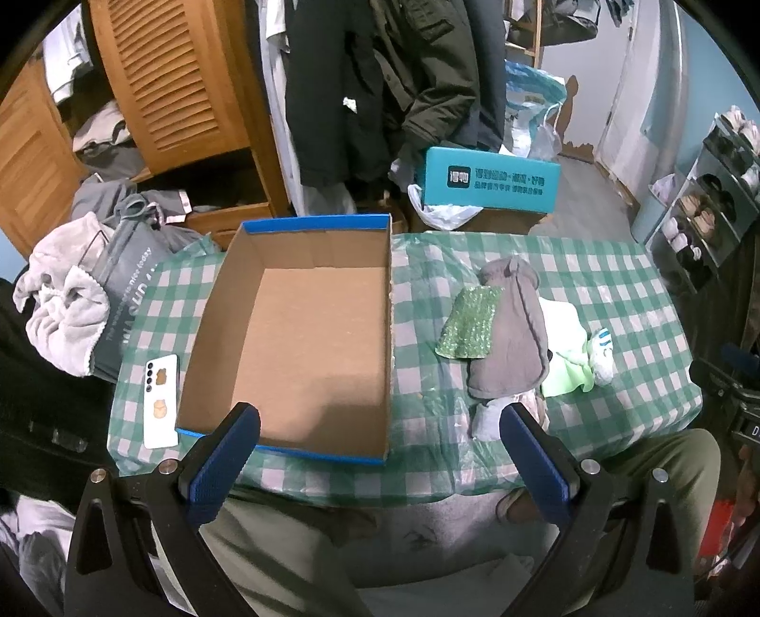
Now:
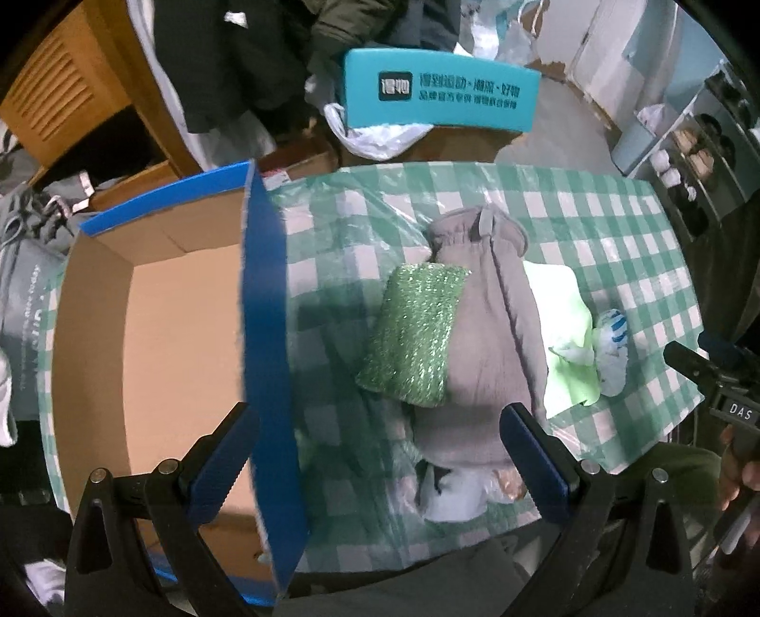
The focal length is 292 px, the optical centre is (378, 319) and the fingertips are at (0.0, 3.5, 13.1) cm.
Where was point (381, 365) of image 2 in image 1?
[451, 340]
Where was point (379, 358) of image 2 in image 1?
[451, 336]
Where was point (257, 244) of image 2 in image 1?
[390, 267]
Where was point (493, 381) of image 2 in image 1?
[518, 349]
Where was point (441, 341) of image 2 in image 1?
[488, 322]
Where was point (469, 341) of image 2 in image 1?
[503, 327]
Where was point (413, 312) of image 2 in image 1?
[472, 310]
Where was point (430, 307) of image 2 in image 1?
[482, 306]
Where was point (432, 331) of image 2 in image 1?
[483, 318]
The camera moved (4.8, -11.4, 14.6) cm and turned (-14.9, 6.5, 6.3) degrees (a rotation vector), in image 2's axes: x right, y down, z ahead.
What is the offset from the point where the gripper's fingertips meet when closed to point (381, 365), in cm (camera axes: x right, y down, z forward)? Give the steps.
Same point in image 1: (451, 340)
Lens distortion: small
Without the rotation = (451, 340) rotated by (14.9, -6.5, -6.3) degrees = (415, 257)
Shift in y = 257 − 365 = -108 px
Pixels from centre = 257 − 319 = -62 px
Depth = (focal length × move down − pixels from centre × move ahead) / shift = (292 × (-11.4) − (-62) × 14.6) / (-108) = (-3328.8 − (-905.2)) / (-108) = -2423.6 / (-108) = 22.4 cm
Right of the camera = (x − centre x) × depth / focal length = (381 − 378) × 22.4 / 292 = 0.2 cm
Down from the camera = (y − centre y) × depth / focal length = (365 − 319) × 22.4 / 292 = 3.5 cm
From the fingertips = (right, down, depth) − fingertips = (0.2, 3.5, 22.4) − (0.0, 3.5, 13.1) = (0.2, 0.0, 9.3) cm
Would closing now pinch that exact spot? no
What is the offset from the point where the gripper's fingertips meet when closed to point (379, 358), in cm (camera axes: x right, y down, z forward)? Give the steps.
Same point in image 1: (451, 336)
Lens distortion: small
Without the rotation = (451, 336) rotated by (14.9, -6.5, -6.3) degrees = (415, 253)
Shift in y = 253 − 358 = -105 px
Pixels from centre = 253 − 319 = -66 px
Depth = (focal length × move down − pixels from centre × move ahead) / shift = (292 × (-11.4) − (-66) × 14.6) / (-105) = (-3328.8 − (-963.6)) / (-105) = -2365.2 / (-105) = 22.5 cm
Right of the camera = (x − centre x) × depth / focal length = (379 − 378) × 22.5 / 292 = 0.1 cm
Down from the camera = (y − centre y) × depth / focal length = (358 − 319) × 22.5 / 292 = 3.0 cm
From the fingertips = (right, down, depth) − fingertips = (0.1, 3.0, 22.5) − (0.0, 3.5, 13.1) = (0.1, -0.5, 9.4) cm
Would closing now pinch that exact spot? no
